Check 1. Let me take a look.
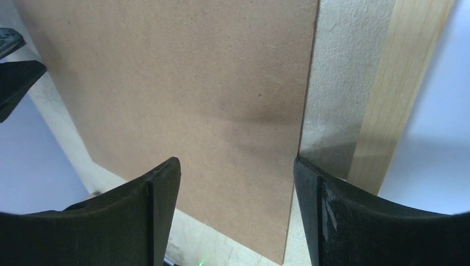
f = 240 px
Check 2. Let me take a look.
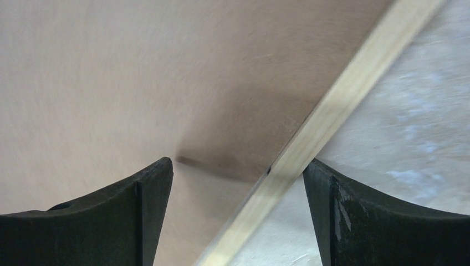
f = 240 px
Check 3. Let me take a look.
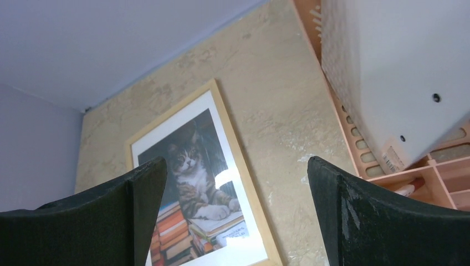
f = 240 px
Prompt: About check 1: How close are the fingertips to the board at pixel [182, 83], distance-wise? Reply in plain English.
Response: Around 6.6 centimeters to the board at pixel [182, 83].

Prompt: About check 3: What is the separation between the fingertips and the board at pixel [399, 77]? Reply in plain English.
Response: 18.6 centimeters, roughly.

